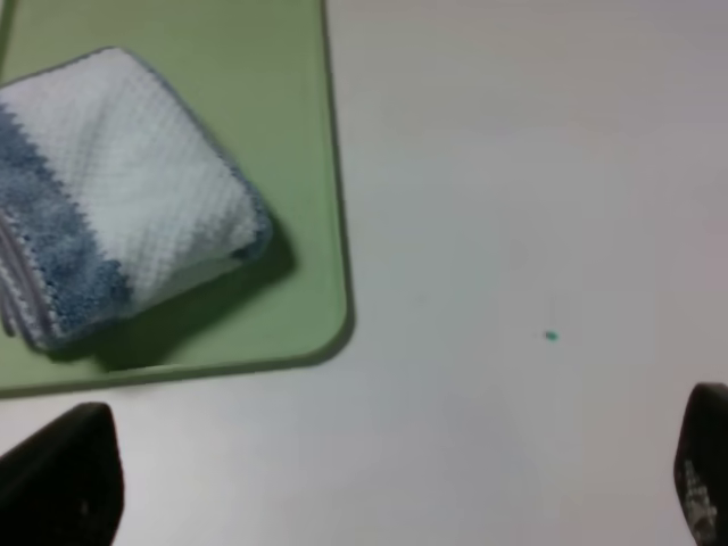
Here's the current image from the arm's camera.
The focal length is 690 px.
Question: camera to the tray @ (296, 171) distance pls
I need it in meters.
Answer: Around 0.530 m

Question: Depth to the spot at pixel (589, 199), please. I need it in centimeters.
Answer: Around 51.0 cm

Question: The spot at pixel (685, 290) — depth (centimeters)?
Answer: Around 47.2 cm

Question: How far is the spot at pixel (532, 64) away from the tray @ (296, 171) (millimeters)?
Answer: Around 217 mm

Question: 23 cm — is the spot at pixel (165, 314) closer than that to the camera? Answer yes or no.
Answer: No

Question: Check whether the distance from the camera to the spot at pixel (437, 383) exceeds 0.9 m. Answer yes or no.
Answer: No

